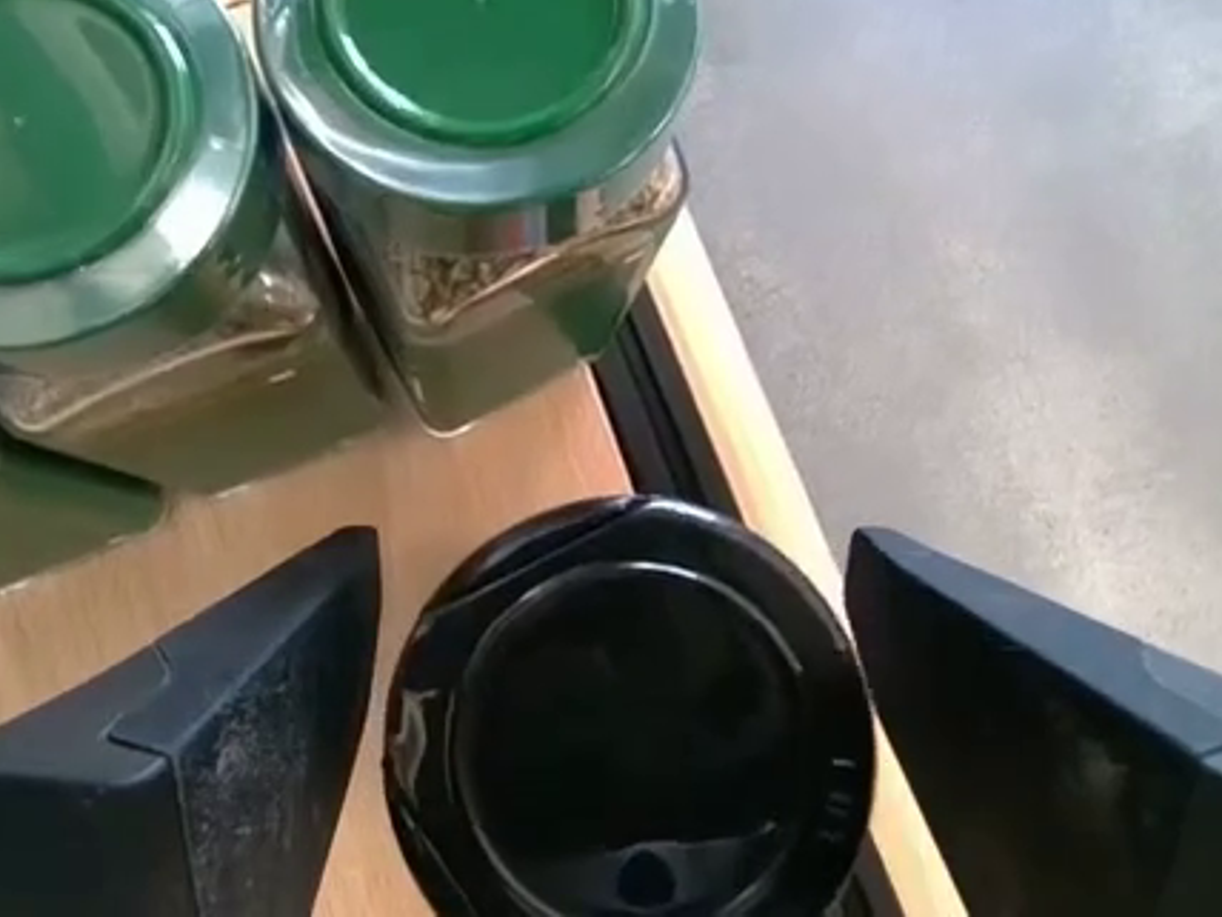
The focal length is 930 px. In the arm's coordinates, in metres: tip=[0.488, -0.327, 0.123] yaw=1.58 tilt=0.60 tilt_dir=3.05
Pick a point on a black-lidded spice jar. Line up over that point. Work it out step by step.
Black-lidded spice jar: at (629, 704)
Going straight down, the gripper lands at: (623, 570)
Offset right in the image ≈ -0.003 m
Offset up in the image ≈ -0.014 m
Image right, in the arm's axes = (cos(yaw), sin(yaw)) = (cos(1.58), sin(1.58)) = (-0.009, 1.000)
Image up, in the arm's axes = (-sin(yaw), cos(yaw)) = (-1.000, -0.009)
Move = offset right * image right + offset up * image up = -0.003 * (-0.009, 1.000) + (-0.014) * (-1.000, -0.009) = (0.014, -0.003) m
New position = tip + move = (0.488, -0.327) + (0.014, -0.003) = (0.502, -0.330) m
Distance to move = sqrt(0.014^2 + (-0.003)^2) = 0.014 m
Lined up already (within 0.02 m)? 0.014 < 0.02, so yes
